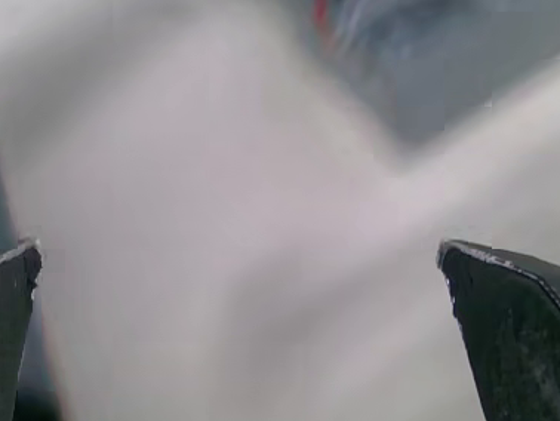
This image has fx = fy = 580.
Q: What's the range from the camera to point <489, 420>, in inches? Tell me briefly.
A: About 3.6 inches from the camera.
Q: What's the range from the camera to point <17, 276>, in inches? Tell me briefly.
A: About 3.5 inches from the camera.
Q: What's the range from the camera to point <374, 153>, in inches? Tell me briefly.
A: About 8.1 inches from the camera.
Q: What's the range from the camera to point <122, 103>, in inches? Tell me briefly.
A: About 10.5 inches from the camera.
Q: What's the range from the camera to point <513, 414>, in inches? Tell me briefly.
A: About 3.3 inches from the camera.
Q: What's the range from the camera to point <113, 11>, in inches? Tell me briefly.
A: About 12.2 inches from the camera.
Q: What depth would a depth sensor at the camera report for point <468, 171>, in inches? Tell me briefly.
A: Estimated at 7.5 inches.
